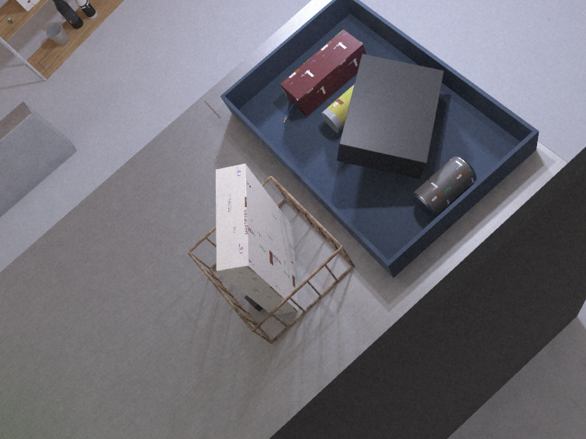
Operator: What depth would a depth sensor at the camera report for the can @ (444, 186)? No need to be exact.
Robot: ~1.2 meters
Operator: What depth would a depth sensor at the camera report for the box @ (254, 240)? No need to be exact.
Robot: ~1.1 meters
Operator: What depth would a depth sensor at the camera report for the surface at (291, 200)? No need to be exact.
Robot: ~1.3 meters
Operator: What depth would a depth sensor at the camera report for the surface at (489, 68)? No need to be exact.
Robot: ~2.4 meters
